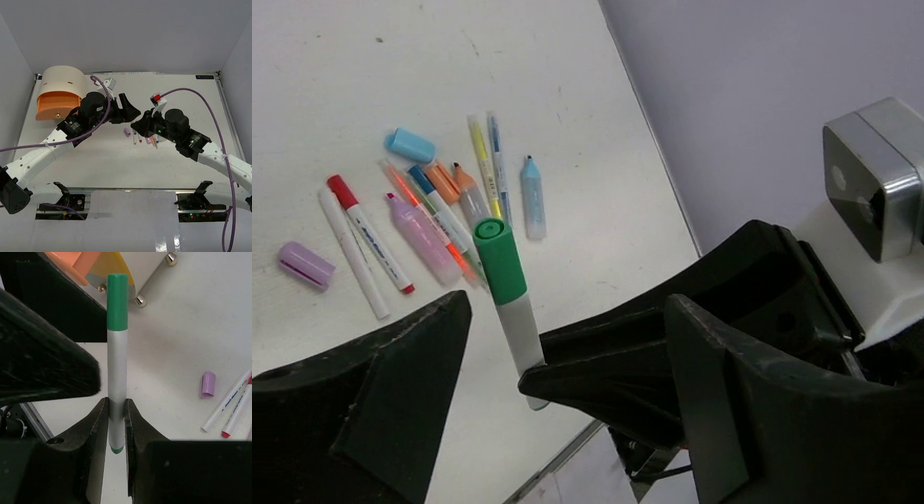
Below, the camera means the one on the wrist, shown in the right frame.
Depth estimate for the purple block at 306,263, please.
In this image, the depth of the purple block at 306,263 is roughly 325 millimeters.
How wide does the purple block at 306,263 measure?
The purple block at 306,263 is approximately 22 millimeters in width.
